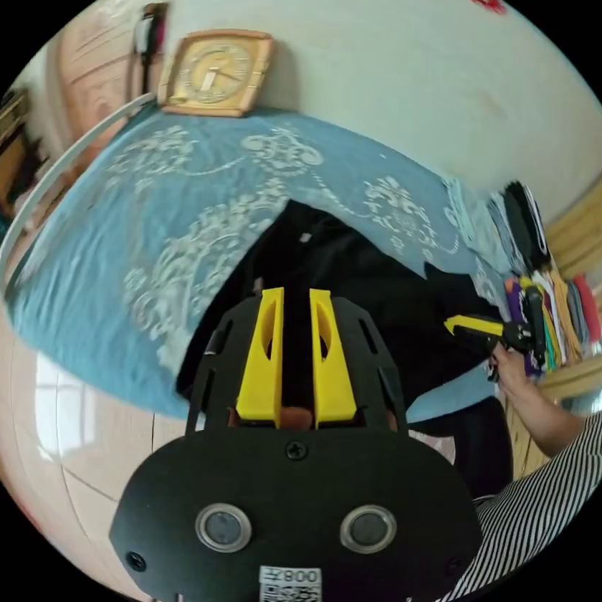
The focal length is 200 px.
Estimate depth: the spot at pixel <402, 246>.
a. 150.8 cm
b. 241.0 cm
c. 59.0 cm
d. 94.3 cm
c.

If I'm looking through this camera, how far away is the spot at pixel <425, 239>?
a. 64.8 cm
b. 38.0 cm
a.

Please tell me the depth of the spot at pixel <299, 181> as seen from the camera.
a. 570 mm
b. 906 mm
a.

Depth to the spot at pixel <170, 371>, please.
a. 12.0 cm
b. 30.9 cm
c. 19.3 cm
b.

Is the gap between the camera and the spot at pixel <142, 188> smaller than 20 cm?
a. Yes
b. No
b.

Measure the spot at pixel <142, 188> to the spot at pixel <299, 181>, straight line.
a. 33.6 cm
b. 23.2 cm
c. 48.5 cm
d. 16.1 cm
c.

